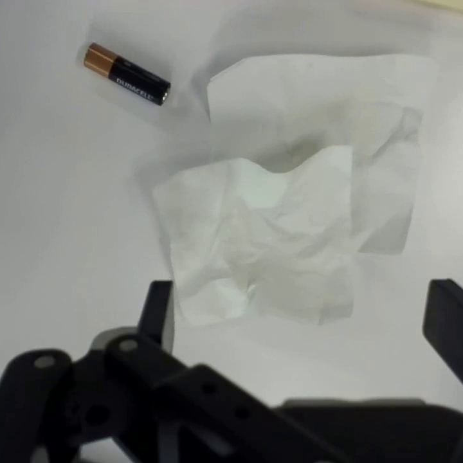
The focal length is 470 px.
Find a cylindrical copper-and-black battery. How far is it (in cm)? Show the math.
Position in the image: (140, 81)
Endpoints: (86, 52), (166, 95)
Size in pixels = sqrt((166 - 86)^2 + (95 - 52)^2) = 91 px
Real size ≈ 4.8 cm
Distance = focal length * real size / size in pixels = 470 * 4.8 / 91 = 24.8 cm
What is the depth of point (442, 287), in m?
0.15
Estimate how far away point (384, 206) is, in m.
0.28
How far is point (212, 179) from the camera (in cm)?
28.1
